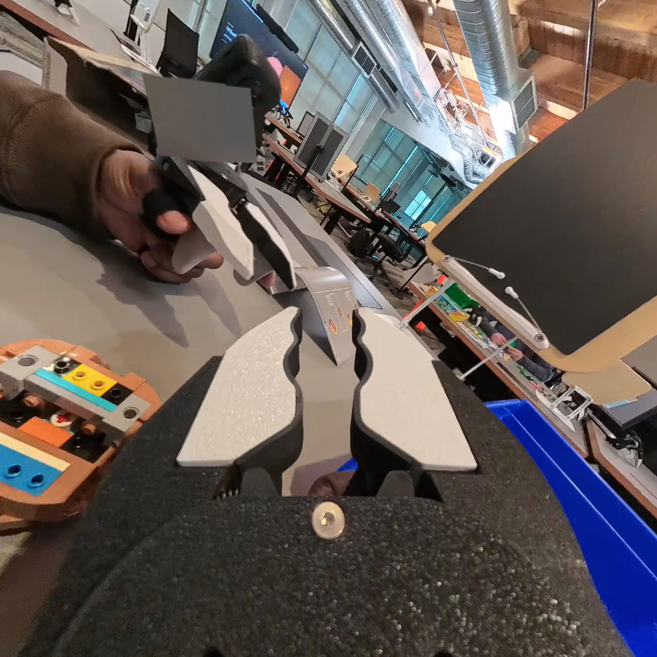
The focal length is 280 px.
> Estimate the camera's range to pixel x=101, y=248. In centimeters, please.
25.3cm.
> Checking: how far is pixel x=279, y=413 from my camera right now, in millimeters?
74mm.
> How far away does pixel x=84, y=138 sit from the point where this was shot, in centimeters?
21.4cm.
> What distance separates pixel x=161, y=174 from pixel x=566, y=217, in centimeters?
54.7cm.
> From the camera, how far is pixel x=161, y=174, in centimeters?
19.5cm.
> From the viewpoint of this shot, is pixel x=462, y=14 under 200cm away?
No.
